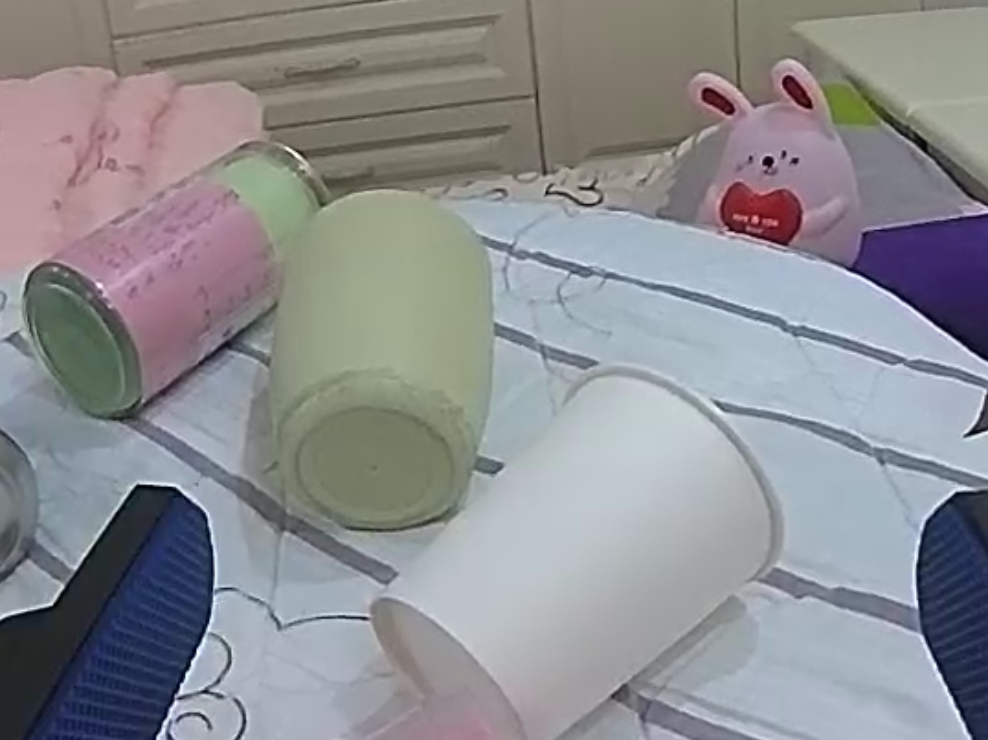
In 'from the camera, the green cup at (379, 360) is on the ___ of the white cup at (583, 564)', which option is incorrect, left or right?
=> right
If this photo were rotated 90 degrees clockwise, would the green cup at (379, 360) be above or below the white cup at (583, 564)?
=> above
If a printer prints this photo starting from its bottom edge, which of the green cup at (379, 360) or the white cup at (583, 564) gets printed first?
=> the white cup
